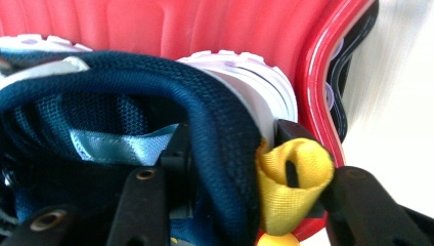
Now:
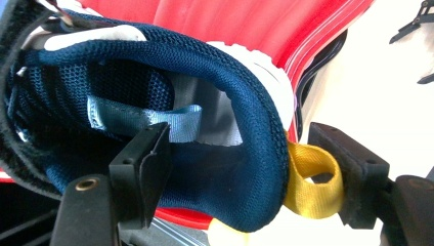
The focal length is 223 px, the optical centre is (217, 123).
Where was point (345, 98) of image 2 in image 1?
[393, 76]
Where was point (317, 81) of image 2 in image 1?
[355, 64]
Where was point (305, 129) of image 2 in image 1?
[351, 119]
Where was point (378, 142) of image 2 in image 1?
out of view
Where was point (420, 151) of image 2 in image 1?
out of view
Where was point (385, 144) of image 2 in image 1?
out of view
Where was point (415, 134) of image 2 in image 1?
out of view
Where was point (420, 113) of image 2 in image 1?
out of view
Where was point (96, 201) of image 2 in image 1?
on the gripper
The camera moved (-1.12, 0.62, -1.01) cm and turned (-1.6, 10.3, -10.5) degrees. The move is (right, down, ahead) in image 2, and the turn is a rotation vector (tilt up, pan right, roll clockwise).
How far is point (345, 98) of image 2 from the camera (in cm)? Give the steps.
Same point in image 1: (393, 76)
Lens distortion: small
Corrected for the turn = (393, 76) rotated by (1.6, -10.3, 10.5) degrees = (341, 101)
Parallax in x = 341 - 345 = -4 px, too small to triangulate
Depth ≈ 42.4 cm
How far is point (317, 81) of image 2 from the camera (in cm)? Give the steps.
Same point in image 1: (355, 64)
Lens distortion: small
Corrected for the turn = (355, 64) rotated by (1.6, -10.3, 10.5) degrees = (313, 84)
Parallax in x = 313 - 317 = -4 px, too small to triangulate
Depth ≈ 43.7 cm
